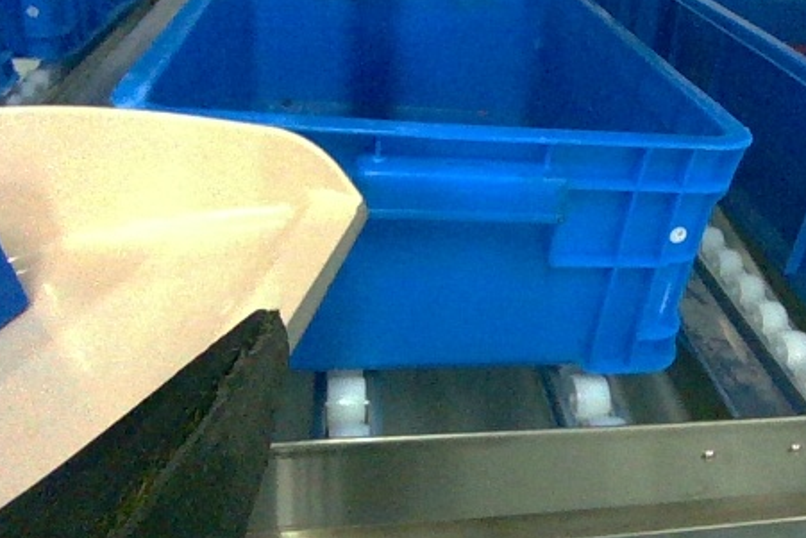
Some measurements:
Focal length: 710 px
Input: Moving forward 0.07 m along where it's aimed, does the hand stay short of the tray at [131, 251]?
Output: yes
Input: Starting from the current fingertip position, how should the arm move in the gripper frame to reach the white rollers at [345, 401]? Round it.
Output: The move is 0.10 m to the left, 0.23 m down and 0.21 m forward.
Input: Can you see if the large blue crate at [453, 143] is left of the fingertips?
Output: yes
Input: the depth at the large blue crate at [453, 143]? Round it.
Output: About 0.34 m from the camera.
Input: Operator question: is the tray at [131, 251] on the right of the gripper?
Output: no
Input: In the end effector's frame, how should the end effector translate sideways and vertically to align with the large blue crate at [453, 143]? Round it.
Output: To line the gripper up with the large blue crate at [453, 143] in its own frame, it should move 0.03 m to the left and 0.08 m down.
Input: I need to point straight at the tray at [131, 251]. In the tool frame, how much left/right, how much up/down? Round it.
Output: The alignment correction needed for the tray at [131, 251] in the tool frame is 0.15 m to the left and 0.09 m down.
